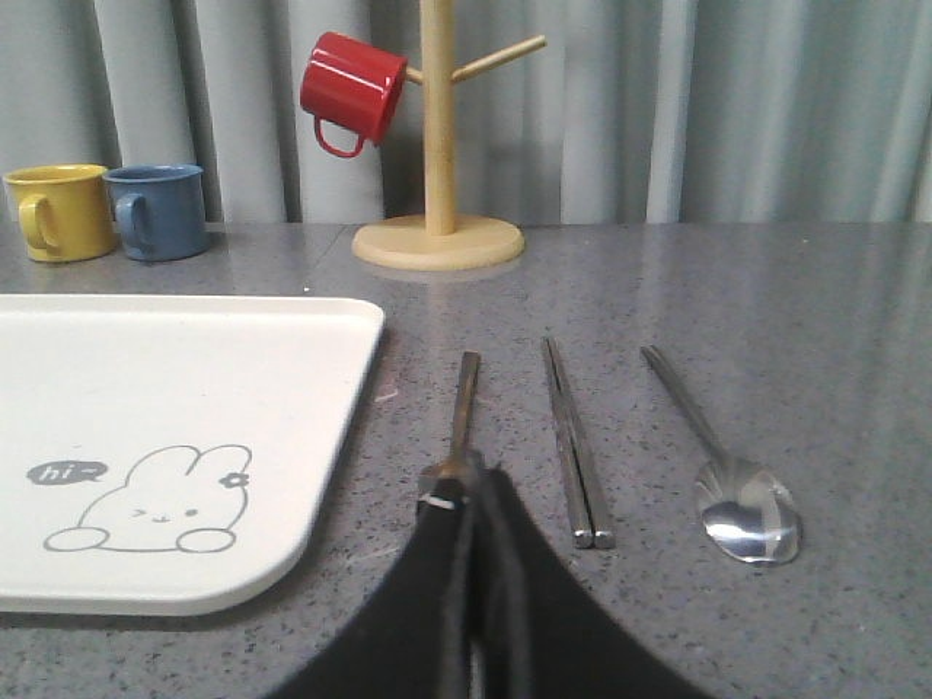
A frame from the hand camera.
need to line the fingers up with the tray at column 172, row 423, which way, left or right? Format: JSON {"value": "left"}
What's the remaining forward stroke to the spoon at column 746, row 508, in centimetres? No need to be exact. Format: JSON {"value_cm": 14}
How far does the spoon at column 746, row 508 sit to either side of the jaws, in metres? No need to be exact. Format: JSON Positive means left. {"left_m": -0.10}
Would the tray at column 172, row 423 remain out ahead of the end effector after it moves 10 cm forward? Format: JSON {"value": true}
